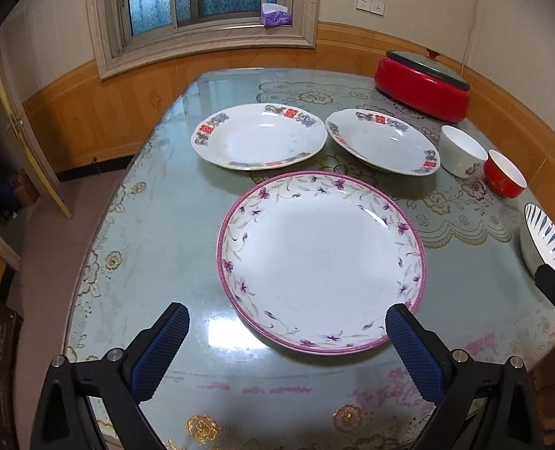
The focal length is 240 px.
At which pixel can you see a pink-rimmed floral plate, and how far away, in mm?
(321,261), 230 mm

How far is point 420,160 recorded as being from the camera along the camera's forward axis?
32.8 cm

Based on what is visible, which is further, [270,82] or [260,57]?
[260,57]

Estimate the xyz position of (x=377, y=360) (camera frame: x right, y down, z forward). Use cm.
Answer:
(8.9, 12.1, 17.3)

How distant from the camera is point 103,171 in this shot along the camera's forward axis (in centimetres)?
161.6

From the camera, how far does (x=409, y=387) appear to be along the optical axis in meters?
0.152

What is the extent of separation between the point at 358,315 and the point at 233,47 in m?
1.453

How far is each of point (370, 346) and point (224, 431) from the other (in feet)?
0.462

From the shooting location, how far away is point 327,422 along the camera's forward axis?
141 millimetres

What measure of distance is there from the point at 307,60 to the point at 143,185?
1316 mm

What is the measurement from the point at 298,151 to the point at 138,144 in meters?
1.690

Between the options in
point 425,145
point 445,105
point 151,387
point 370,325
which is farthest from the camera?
point 445,105

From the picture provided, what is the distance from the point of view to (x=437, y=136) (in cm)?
44.9

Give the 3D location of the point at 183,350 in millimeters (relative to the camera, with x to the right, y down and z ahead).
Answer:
(-86, 112, 180)

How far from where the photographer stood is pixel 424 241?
25.4cm

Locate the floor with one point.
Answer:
(40,274)

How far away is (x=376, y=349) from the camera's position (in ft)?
0.589

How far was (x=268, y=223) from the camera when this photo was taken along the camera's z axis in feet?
0.840

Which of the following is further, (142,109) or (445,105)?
(142,109)
